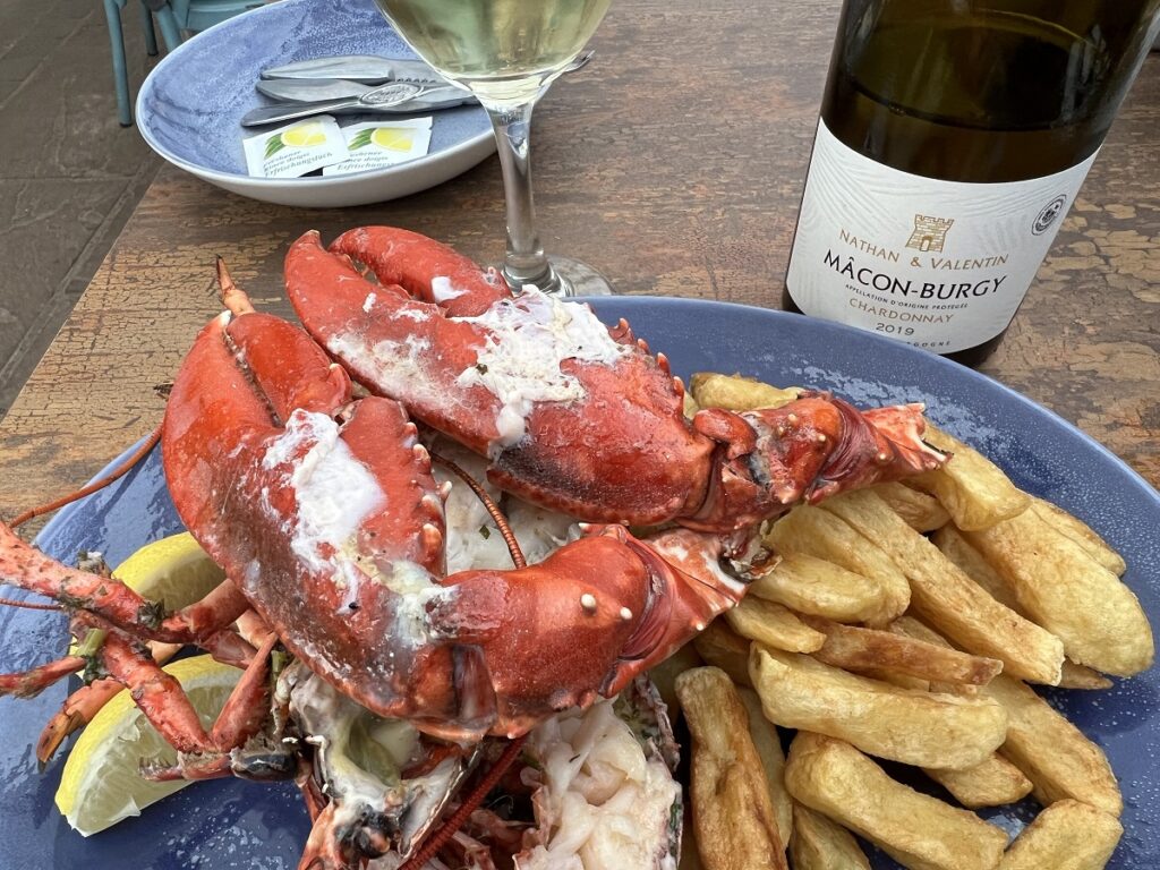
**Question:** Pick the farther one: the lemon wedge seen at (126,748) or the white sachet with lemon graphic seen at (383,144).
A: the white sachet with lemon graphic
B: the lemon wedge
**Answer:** A

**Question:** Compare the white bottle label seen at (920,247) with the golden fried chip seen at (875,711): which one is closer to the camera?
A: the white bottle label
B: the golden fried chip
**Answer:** B

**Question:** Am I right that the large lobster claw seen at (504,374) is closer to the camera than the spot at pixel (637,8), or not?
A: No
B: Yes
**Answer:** B

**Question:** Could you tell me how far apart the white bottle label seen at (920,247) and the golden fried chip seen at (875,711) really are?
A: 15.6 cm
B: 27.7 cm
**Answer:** A

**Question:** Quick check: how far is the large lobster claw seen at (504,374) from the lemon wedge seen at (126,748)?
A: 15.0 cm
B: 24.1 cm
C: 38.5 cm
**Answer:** A

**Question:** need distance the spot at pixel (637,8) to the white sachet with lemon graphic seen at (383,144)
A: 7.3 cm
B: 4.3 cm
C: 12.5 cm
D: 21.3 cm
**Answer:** D

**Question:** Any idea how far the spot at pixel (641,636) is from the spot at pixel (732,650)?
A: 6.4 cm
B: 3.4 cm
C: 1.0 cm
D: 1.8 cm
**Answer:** A

